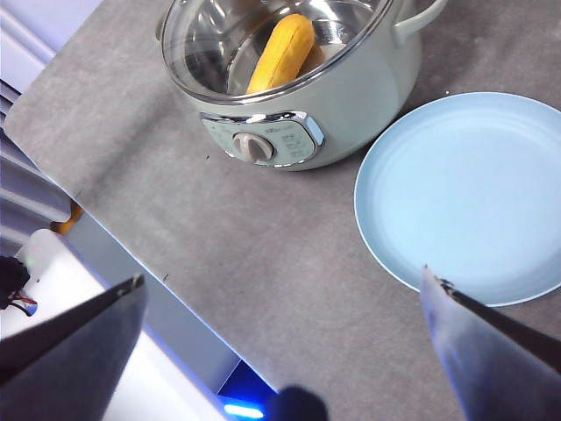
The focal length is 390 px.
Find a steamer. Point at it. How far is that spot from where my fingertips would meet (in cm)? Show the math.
Where the fingertips would meet: at (287, 285), depth ≈ 13.4 cm
Steamer: at (351, 105), depth ≈ 34.8 cm
Ahead = object depth - fingertip depth = 34.8 - 13.4 = 21.4 cm
Right of the fingertips ≈ 5.7 cm
Down from the fingertips ≈ -11.7 cm
Straight-line distance = √(ahead² + right² + down²) = √(21.4² + 5.7² + (-11.7)²) = 25.0 cm
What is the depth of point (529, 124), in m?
0.358
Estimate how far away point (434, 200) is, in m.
0.368
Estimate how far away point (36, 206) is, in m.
1.547
